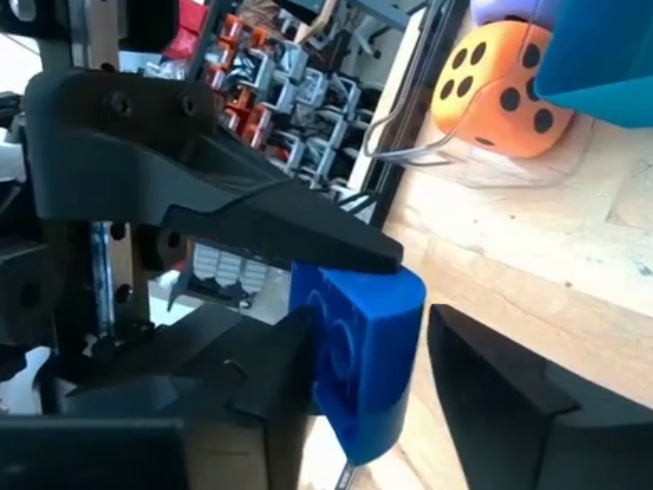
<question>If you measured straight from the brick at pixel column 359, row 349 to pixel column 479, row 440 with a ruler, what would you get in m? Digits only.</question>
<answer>0.027</answer>
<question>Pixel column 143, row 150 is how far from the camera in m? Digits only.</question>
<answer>0.098</answer>
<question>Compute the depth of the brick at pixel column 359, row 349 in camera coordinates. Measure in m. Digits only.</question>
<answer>0.090</answer>
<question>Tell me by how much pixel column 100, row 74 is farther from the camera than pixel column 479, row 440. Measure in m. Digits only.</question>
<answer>0.023</answer>
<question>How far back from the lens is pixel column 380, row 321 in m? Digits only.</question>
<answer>0.087</answer>
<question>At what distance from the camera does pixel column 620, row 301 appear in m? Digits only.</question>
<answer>0.258</answer>
